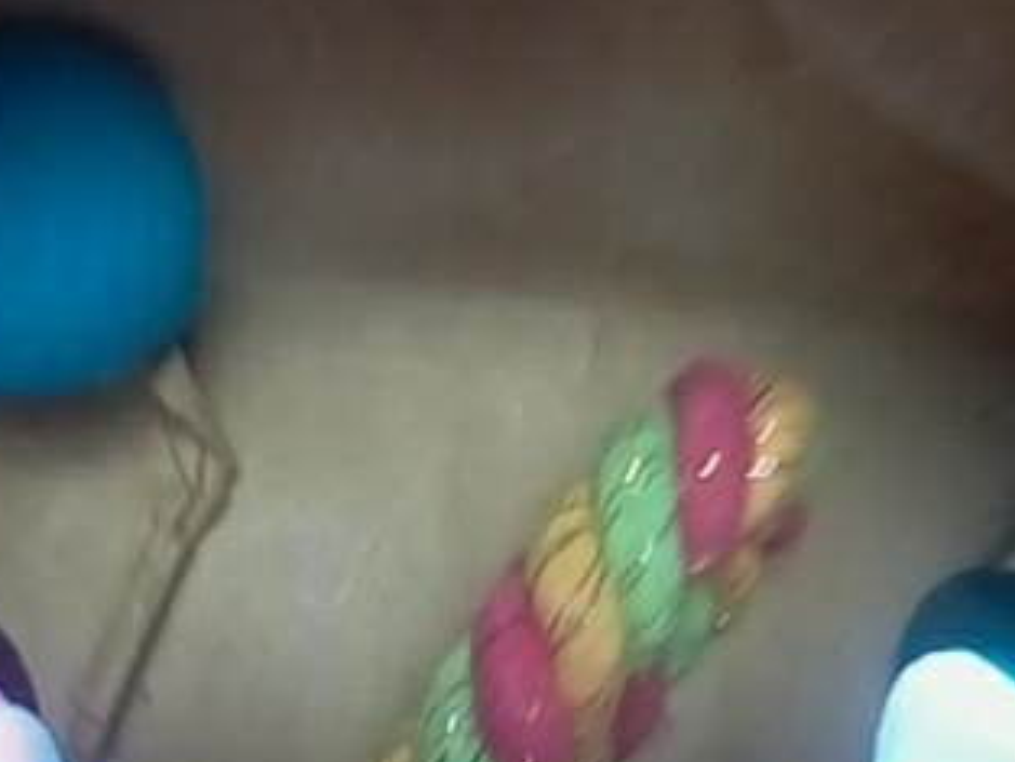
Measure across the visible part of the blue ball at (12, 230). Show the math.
Real span ≈ 4.0 cm
Endpoints: (12, 17), (12, 393)
Span in pixels = 393 − 17 = 376 px
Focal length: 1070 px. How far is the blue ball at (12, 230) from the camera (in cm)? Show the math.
Depth = focal length × real span ÷ span in pixels = 1070 × 4.0 ÷ 376 = 11.4 cm
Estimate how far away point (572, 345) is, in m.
0.146
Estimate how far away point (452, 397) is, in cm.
14.2
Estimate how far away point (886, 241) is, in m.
0.139
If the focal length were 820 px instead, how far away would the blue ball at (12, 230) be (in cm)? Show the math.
Depth = focal length × real span ÷ span in pixels = 820 × 4.0 ÷ 376 = 8.7 cm
